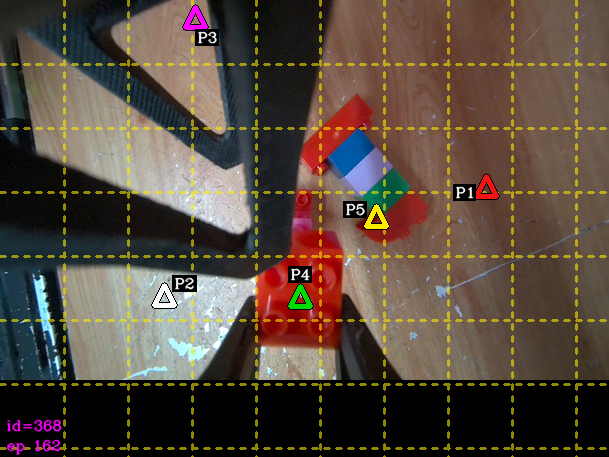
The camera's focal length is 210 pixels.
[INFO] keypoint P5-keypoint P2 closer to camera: keypoint P5
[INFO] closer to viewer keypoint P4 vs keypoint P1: keypoint P4
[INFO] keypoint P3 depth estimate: 21 centimetres
